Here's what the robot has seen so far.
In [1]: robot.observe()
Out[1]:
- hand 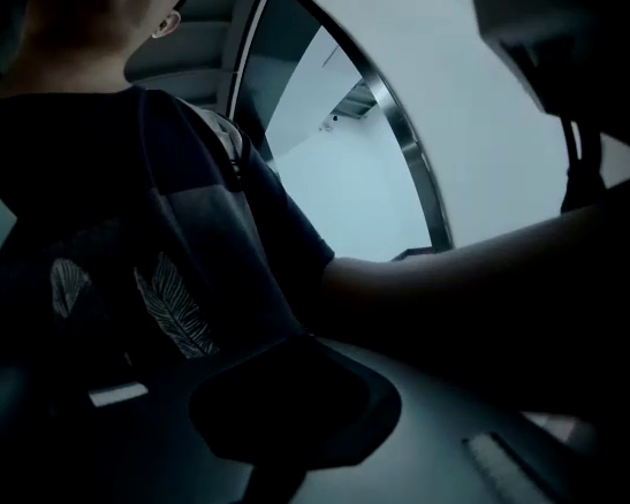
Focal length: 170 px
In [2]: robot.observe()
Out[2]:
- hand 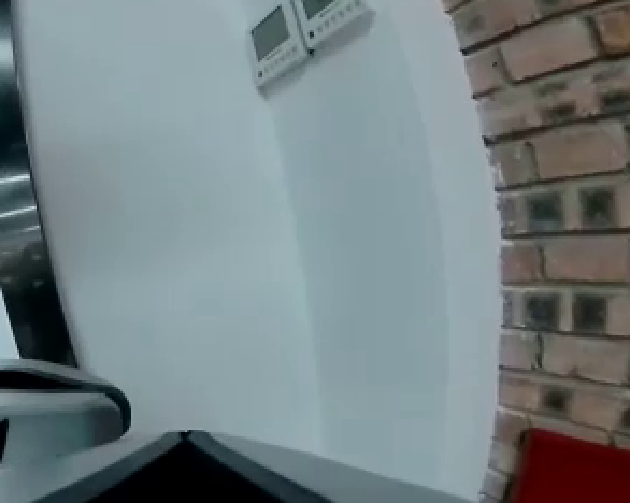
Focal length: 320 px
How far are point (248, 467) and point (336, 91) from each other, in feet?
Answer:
1.2
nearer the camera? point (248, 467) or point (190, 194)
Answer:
point (248, 467)
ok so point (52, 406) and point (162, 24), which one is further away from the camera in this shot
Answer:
point (162, 24)
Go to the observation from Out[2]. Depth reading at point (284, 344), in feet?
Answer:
1.4
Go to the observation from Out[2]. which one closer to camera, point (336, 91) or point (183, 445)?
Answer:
point (183, 445)
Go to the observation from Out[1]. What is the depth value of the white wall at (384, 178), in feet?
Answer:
11.1
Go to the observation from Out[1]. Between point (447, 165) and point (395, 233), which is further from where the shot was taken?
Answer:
point (395, 233)
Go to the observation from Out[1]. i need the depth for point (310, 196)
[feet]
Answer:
8.3
